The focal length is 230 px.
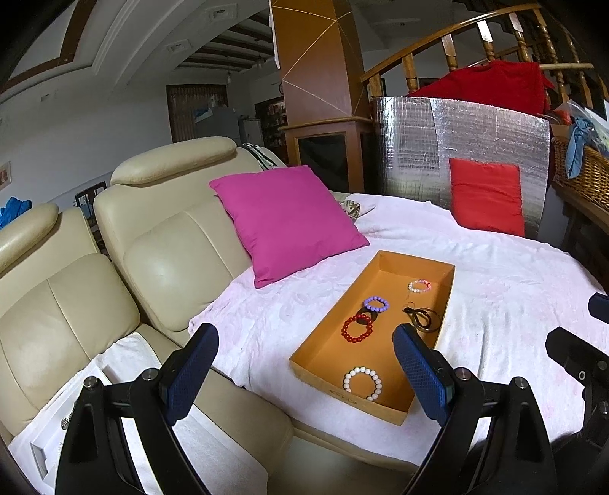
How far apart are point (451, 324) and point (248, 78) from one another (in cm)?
561.6

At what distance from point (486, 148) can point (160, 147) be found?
1443 mm

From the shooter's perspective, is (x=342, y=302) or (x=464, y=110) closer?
(x=342, y=302)

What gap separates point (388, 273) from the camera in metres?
0.568

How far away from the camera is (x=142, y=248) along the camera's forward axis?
1.735 ft

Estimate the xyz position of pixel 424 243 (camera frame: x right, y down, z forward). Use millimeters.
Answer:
(410, -61, 719)

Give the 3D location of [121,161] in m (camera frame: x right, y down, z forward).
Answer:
(-2.939, -1.603, 2.645)

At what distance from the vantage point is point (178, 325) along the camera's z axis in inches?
21.19

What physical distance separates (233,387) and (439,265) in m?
0.510

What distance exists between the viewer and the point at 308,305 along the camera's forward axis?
52.7 cm

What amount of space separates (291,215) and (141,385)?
0.624 meters

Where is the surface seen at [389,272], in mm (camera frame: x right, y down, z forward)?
(219, 29, 568)

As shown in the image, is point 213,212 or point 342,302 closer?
point 342,302

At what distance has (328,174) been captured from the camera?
45.68 inches

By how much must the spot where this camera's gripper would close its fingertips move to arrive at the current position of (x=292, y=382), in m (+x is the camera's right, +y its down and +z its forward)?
(-0.020, 0.179, 0.244)

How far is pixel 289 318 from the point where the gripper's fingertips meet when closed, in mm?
377

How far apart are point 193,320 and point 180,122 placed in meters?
4.412

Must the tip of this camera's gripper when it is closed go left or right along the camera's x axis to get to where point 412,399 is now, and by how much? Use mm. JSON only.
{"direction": "right", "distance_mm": 163}

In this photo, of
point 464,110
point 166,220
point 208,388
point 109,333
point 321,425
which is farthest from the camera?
point 464,110

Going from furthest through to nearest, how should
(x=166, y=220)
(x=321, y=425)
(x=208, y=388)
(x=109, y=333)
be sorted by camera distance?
(x=166, y=220), (x=109, y=333), (x=208, y=388), (x=321, y=425)

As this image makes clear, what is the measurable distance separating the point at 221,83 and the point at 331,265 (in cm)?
529.9

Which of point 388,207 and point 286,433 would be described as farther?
point 388,207

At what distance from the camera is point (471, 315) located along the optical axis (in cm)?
39.4

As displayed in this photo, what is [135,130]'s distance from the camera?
2.668 meters

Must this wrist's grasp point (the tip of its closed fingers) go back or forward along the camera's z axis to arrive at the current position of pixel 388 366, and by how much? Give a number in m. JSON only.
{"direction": "forward", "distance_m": 0.213}

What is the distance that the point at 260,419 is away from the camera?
1.086ft

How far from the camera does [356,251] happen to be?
0.729 meters
